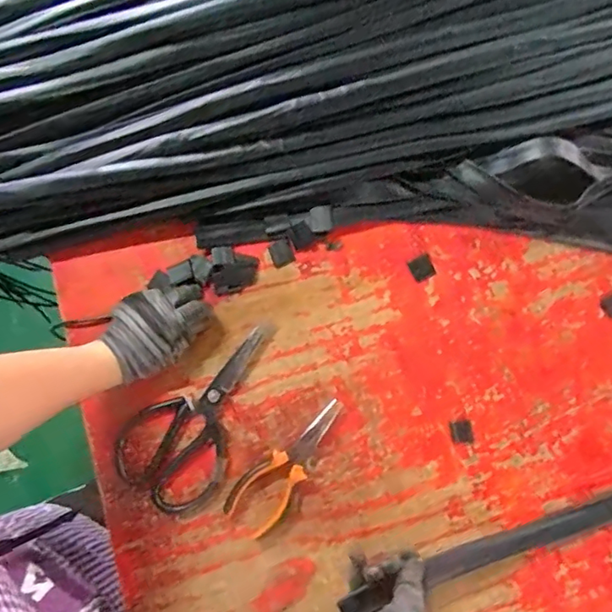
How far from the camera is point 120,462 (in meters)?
0.59

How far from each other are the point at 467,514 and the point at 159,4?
0.66 m

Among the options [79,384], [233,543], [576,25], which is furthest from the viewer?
[576,25]

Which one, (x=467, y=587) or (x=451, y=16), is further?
(x=451, y=16)

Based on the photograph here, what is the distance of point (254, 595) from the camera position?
577 millimetres

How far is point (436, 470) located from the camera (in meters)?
0.59

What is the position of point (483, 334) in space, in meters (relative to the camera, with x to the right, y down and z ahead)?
(0.199, 0.032, 0.617)

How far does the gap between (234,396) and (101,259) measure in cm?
22.3

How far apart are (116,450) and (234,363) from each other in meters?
0.16

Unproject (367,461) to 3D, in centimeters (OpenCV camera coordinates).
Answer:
(6.6, 16.7, 59.5)

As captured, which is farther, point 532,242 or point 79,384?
point 532,242

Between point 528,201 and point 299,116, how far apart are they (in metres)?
0.28

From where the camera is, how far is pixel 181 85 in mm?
617

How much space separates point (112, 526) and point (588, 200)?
0.64 m

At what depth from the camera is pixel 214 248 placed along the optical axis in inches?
24.93

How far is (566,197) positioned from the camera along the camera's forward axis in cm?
61.5

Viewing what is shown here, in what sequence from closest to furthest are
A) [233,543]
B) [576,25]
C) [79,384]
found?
[79,384], [233,543], [576,25]

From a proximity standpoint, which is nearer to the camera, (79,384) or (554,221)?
(79,384)

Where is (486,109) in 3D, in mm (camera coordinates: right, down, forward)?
(206, -225, 632)

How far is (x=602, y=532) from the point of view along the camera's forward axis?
58.2cm

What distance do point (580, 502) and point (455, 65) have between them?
498 mm

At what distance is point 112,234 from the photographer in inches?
24.78

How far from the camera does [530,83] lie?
638mm
